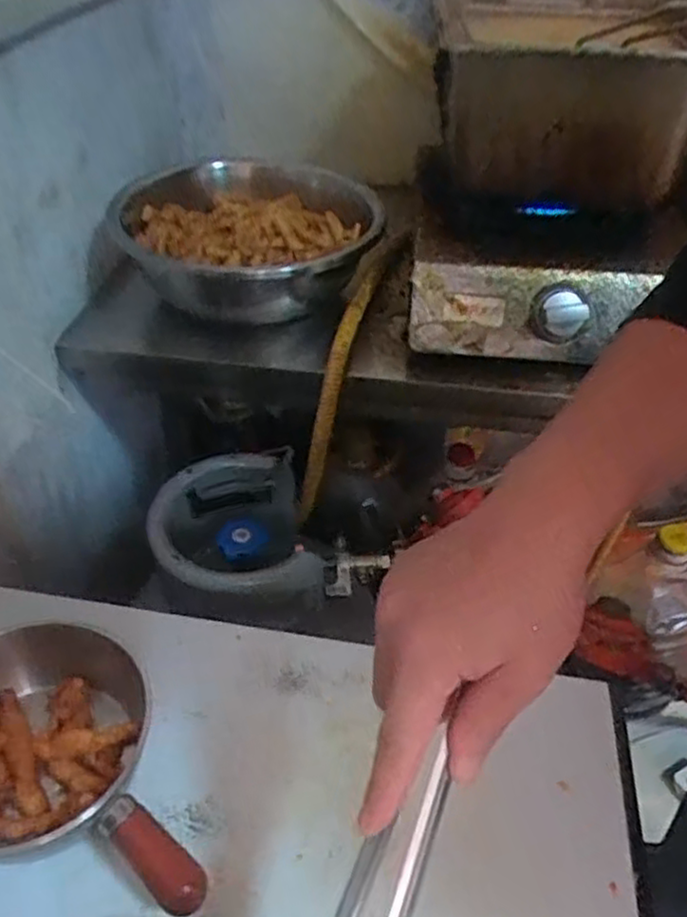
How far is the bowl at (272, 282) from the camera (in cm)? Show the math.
Endpoints: (105, 217), (379, 239)
Real span: about 30.3 cm
Span in pixels = sqrt((379 - 105)^2 + (239 - 217)^2) = 275 px
Focal length: about 730 px
Distance = focal length * real span / span in pixels = 730 * 30.3 / 275 = 80.4 cm
